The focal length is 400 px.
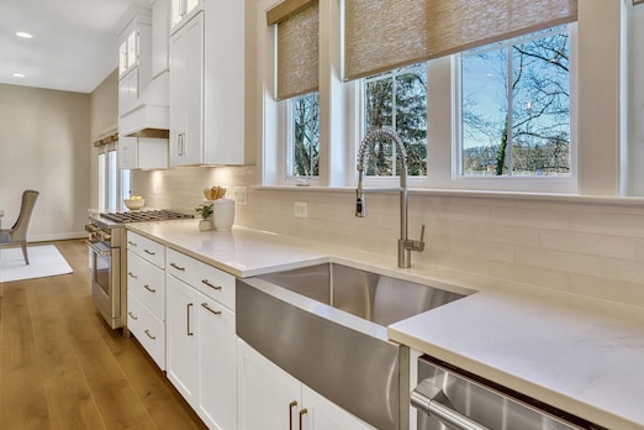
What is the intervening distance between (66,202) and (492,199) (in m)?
8.76

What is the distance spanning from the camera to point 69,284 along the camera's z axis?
4.73 meters

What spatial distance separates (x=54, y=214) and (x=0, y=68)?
281 cm

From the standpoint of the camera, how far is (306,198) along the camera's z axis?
2.24m

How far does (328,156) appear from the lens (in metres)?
2.08

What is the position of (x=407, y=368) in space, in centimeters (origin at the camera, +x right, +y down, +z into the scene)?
(20, 36, 93)

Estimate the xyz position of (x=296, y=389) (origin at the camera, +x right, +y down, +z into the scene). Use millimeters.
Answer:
(-78, 538, 1239)

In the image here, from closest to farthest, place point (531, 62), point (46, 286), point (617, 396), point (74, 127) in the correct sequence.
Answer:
point (617, 396)
point (531, 62)
point (46, 286)
point (74, 127)

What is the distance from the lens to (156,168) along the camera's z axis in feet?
13.4

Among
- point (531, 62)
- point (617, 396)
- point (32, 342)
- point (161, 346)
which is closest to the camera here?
point (617, 396)

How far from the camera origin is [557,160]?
1.33m

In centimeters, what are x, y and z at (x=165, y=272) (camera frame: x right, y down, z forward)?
(-90, 33, 231)

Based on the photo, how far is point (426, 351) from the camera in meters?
0.85

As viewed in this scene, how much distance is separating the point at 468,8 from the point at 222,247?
4.94ft

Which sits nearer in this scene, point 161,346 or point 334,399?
point 334,399

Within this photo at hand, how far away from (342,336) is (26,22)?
542 cm

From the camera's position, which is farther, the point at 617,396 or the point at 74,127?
the point at 74,127

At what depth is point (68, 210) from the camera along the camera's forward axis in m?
8.05

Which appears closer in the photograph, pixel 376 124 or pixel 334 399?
pixel 334 399

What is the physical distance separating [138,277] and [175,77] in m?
1.57

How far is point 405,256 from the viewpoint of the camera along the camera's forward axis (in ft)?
5.14

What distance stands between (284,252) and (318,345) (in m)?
0.80

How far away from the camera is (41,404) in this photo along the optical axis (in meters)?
2.24
